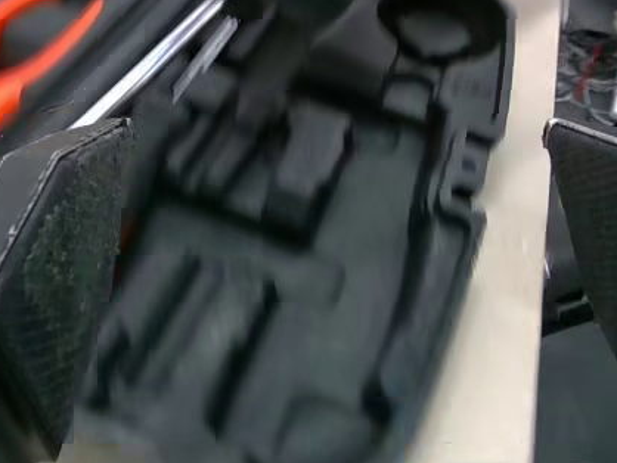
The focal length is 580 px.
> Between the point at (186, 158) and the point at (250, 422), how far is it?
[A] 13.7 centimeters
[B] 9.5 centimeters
B
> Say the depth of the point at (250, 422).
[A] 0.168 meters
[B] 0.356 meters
A
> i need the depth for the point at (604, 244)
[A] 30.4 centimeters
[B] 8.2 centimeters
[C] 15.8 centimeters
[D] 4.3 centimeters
B
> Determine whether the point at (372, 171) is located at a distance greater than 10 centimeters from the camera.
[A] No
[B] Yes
B
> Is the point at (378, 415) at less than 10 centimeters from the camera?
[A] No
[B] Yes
A
